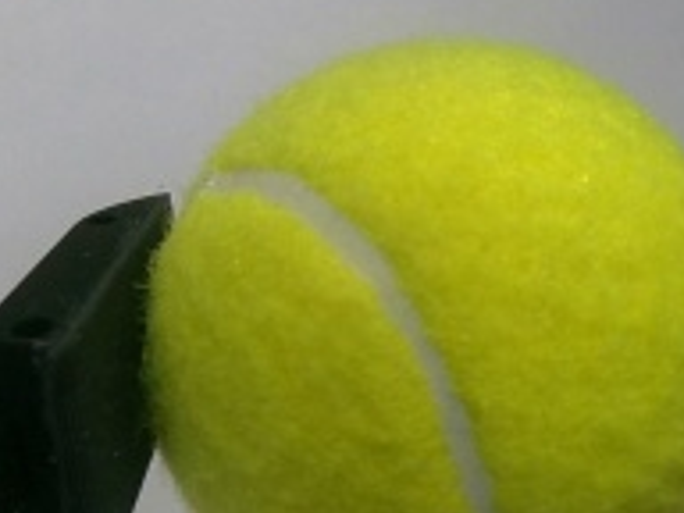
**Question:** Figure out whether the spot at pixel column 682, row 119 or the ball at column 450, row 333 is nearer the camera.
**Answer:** The ball at column 450, row 333 is closest.

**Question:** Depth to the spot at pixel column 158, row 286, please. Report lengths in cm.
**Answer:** The camera is 8.8 centimeters from the spot at pixel column 158, row 286.

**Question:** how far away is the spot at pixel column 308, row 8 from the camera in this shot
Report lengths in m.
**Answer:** That's 0.320 meters.

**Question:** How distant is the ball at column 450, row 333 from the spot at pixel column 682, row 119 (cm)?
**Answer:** Approximately 28.1 centimeters.

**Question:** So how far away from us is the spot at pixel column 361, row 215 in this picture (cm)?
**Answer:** Estimated at 7.2 centimeters.

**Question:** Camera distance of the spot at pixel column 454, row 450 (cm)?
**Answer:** Estimated at 7.0 centimeters.

